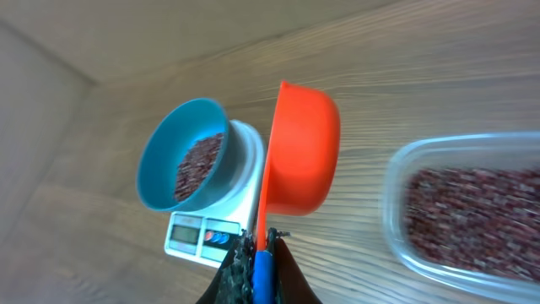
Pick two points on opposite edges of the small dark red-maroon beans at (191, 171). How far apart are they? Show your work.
Physical size ≈ 11.6 cm
Edge pixels: (175, 198), (216, 133)
Apparent size = √((216 − 175)² + (198 − 133)²) = 77 px
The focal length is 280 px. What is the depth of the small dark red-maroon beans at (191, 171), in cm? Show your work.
Distance from the camera = focal length × physical size ÷ apparent size = 280 × 11.6 ÷ 77 = 42.2 cm
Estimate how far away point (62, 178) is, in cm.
78.9
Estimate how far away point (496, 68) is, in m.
0.306
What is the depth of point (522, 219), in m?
0.221
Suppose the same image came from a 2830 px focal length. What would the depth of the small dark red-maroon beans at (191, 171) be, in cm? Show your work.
Distance from the camera = focal length × physical size ÷ apparent size = 2830 × 11.6 ÷ 77 = 426.3 cm
